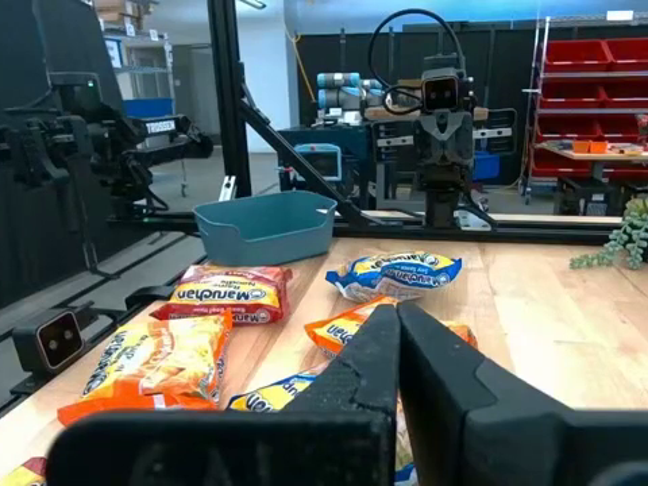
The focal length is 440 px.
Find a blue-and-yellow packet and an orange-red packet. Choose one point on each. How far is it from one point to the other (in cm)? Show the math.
Blue-and-yellow packet: pixel (397, 276), depth ≈ 48.3 cm
Orange-red packet: pixel (245, 290), depth ≈ 48.5 cm
Difference in the image plane ≈ 17.0 cm
Depth difference = 48.5 - 48.3 = 0.2 cm
Total distance = √(difference in the image plane² + depth difference²) = √(17.0² + 0.2²) = 17.0 cm
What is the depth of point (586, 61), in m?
3.642
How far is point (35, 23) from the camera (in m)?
2.441
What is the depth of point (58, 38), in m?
2.532
